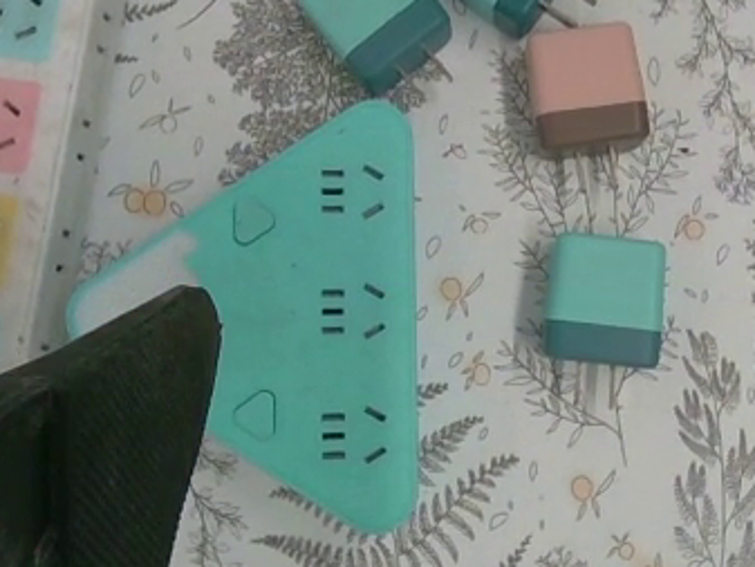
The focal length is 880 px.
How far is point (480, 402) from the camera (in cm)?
33.3
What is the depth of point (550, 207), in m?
0.34
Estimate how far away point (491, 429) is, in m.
0.33
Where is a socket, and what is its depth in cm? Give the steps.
Location: (301, 254)
Endpoints: (217, 195), (416, 496)
Apparent size = √((416 - 217)² + (496 - 195)²) = 361 px
Actual size ≈ 12.4 cm
Distance from the camera = focal length × actual size / apparent size = 880 × 12.4 / 361 = 30.2 cm
